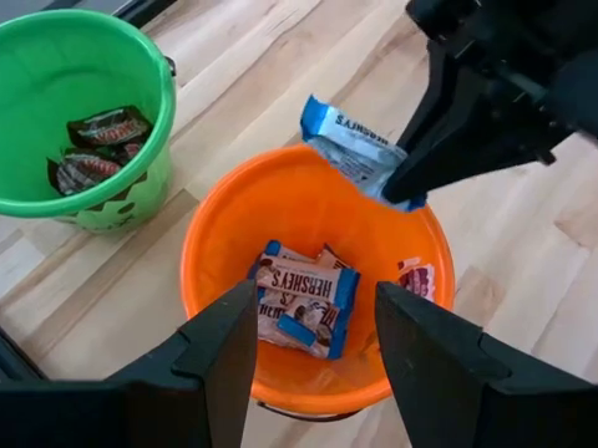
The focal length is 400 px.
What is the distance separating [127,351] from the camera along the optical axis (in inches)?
13.67

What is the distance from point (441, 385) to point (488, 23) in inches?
7.17

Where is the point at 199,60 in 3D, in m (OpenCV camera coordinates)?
(-0.114, -0.187, 0.457)

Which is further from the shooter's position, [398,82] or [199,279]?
[398,82]

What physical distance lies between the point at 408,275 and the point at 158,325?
0.726ft

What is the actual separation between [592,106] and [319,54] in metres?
0.386

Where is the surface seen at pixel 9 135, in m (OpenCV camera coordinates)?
(-0.240, -0.074, 0.321)

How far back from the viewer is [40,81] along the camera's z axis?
1.077 ft

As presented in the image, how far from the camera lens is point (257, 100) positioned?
44.5 centimetres

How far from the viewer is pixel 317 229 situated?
0.358 metres

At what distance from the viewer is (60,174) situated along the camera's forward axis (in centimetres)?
34.6

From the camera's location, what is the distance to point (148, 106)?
0.352 m

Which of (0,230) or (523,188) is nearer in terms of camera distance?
(0,230)

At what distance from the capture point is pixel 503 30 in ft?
0.603

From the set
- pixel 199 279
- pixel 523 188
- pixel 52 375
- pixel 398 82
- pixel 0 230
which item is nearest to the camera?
pixel 199 279

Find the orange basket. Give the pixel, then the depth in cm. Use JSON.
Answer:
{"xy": [234, 230], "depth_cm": 29.9}

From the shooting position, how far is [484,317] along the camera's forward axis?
383 mm

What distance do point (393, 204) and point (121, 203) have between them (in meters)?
0.201
